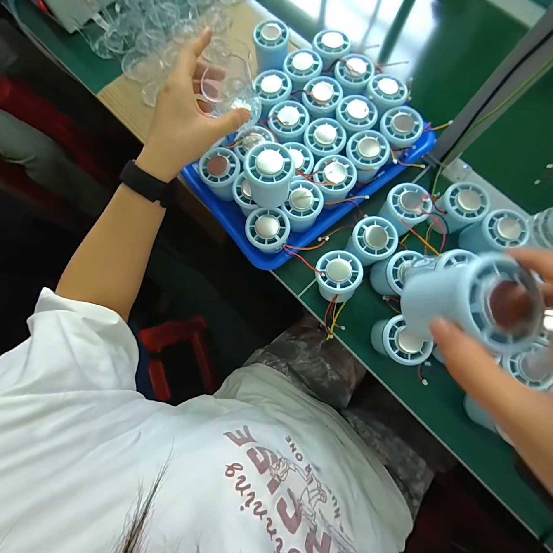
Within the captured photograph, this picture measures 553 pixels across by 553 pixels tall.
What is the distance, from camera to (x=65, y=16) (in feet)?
1.418

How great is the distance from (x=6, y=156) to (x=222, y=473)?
42.20 inches

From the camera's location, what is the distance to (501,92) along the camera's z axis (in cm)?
28.0

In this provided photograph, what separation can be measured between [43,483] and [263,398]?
32.3 cm

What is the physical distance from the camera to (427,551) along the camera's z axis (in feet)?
2.406

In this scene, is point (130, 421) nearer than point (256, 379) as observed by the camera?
Yes

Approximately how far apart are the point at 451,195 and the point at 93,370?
1.534 ft

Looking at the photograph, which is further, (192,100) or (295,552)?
(192,100)

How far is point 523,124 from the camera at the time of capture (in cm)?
49.1

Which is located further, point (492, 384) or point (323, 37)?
point (323, 37)

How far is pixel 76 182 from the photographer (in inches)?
32.45

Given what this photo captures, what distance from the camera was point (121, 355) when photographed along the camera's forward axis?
303 mm

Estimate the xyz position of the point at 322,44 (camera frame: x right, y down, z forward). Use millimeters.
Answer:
(67, -342, 381)

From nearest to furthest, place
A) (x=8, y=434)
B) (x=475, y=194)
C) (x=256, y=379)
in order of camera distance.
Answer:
1. (x=8, y=434)
2. (x=475, y=194)
3. (x=256, y=379)

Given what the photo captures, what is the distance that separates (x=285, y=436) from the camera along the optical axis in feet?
1.201

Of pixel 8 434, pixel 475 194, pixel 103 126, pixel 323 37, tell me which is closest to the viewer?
pixel 8 434

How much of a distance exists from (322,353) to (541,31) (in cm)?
50.0

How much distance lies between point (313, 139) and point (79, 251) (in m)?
0.327

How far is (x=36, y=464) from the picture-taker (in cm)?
16.8

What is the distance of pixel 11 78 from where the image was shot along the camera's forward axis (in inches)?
31.89

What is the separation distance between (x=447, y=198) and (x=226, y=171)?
0.298 metres

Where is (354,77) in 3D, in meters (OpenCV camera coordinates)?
(0.113, -0.288, 0.375)

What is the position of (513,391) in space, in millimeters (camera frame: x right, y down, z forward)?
(111, 54, 123)
